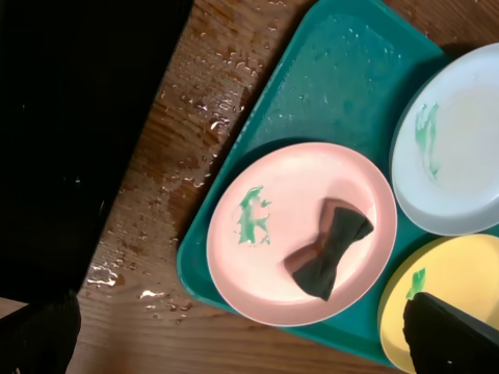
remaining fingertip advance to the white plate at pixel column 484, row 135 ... 25.6 cm.
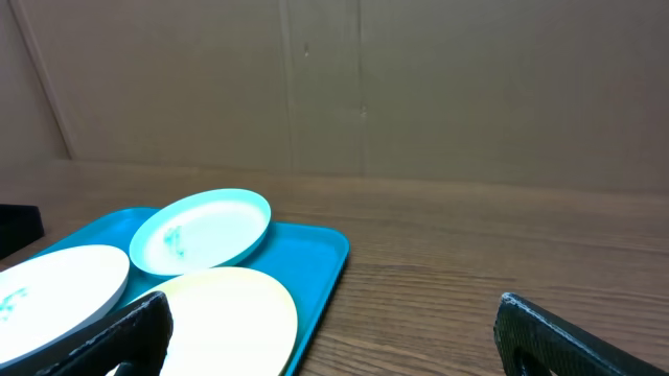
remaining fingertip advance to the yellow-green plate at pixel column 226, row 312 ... 19.1 cm.
